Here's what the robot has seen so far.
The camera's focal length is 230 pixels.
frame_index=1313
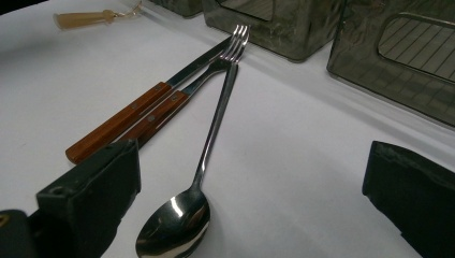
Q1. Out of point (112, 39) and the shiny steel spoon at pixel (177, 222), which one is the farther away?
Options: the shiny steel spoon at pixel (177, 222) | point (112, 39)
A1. point (112, 39)

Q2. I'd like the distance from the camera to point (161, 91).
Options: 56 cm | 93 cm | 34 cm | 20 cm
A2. 20 cm

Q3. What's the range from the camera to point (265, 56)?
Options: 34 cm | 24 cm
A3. 24 cm

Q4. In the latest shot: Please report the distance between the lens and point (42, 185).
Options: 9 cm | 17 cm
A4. 17 cm

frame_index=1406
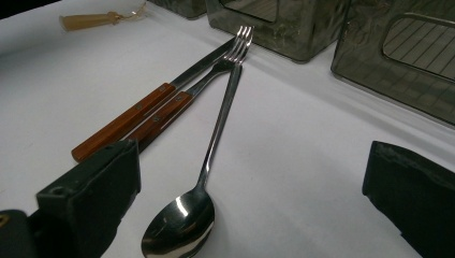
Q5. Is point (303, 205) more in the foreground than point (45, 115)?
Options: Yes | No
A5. Yes

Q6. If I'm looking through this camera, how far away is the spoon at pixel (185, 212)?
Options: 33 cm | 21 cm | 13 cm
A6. 13 cm

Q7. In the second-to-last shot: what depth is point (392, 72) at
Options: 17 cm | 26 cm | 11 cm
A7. 17 cm

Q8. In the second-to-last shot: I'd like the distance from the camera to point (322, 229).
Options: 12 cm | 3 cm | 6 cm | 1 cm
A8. 12 cm

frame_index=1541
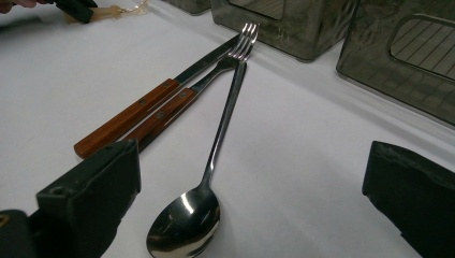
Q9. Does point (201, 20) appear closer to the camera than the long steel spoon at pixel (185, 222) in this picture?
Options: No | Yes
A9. No

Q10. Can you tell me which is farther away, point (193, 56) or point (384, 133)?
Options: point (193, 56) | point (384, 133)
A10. point (193, 56)

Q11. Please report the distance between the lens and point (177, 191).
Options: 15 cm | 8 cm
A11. 15 cm

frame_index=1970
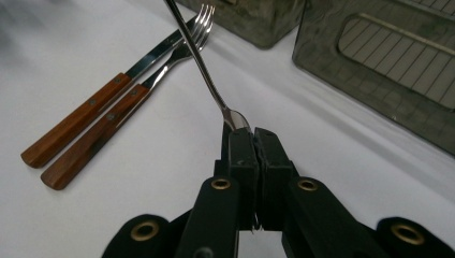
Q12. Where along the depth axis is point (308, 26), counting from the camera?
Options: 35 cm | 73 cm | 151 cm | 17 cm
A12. 17 cm

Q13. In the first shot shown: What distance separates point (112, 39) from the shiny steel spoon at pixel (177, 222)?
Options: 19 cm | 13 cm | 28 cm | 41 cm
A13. 28 cm

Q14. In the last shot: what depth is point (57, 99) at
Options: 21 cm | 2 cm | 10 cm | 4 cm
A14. 21 cm

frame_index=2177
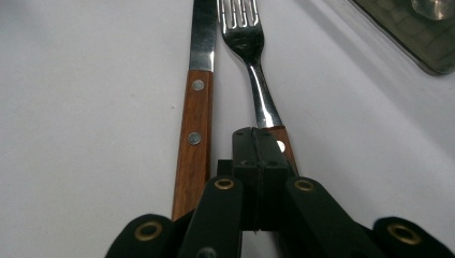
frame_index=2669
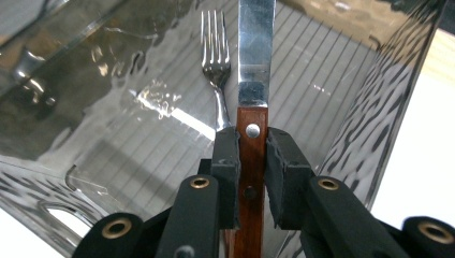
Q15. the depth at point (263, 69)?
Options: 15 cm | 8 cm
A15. 8 cm

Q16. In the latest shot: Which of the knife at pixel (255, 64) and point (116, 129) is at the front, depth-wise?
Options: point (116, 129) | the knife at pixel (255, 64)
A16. the knife at pixel (255, 64)

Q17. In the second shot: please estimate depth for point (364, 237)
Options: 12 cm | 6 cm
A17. 12 cm

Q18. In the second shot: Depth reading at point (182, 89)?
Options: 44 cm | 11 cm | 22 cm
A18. 22 cm

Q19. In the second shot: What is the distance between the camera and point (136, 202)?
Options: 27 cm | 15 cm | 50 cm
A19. 15 cm

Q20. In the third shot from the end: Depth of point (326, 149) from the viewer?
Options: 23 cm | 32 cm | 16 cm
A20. 16 cm

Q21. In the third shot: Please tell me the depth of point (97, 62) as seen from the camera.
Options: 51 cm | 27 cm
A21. 27 cm

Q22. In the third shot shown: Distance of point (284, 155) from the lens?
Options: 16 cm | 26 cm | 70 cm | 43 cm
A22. 16 cm

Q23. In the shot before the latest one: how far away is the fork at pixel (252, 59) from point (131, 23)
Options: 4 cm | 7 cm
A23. 7 cm

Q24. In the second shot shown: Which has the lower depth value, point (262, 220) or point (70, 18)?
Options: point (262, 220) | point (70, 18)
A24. point (262, 220)

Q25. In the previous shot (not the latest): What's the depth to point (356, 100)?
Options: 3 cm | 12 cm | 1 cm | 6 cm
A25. 12 cm

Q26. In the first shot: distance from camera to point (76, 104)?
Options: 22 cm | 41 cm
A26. 22 cm

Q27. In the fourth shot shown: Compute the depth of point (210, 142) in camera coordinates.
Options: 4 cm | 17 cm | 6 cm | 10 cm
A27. 17 cm

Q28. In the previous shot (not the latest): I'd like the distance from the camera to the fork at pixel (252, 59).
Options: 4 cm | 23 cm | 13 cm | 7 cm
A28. 13 cm

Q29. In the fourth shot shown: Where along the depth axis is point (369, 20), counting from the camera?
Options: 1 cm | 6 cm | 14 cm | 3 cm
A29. 14 cm

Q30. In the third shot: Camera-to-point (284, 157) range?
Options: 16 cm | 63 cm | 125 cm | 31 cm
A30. 16 cm

